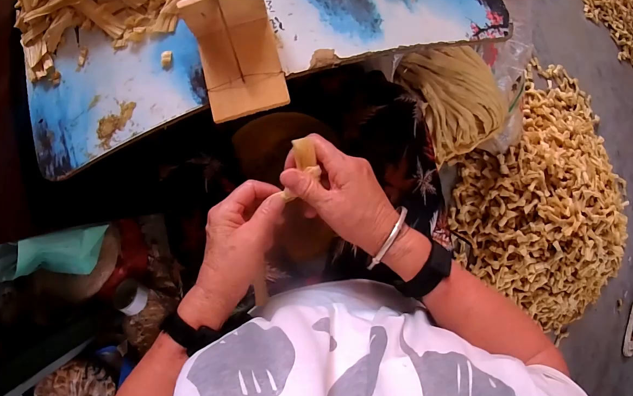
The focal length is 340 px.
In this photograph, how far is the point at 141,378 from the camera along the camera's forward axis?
25.0 cm

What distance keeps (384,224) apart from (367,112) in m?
0.217

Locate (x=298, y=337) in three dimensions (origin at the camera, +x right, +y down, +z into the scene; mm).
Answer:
(-12, 101, 230)

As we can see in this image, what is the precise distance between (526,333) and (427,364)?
15.3 centimetres

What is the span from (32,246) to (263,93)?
51.6 centimetres

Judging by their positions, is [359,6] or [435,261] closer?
[435,261]

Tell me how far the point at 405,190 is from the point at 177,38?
0.327 metres

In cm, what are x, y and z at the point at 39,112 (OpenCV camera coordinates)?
(-32.7, -12.9, 29.7)

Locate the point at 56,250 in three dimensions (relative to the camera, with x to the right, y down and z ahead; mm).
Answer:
(-512, 77, 513)

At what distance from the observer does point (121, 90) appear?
305mm

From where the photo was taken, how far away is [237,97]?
299mm

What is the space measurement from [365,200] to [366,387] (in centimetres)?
15.8

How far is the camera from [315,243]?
625 millimetres

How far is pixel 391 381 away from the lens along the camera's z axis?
184 mm

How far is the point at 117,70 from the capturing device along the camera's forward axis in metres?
0.305

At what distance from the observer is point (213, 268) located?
29.1 cm

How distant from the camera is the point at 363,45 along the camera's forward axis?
31.7 centimetres

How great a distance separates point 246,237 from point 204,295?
6.7 cm

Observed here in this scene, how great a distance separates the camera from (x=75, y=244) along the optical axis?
0.532m
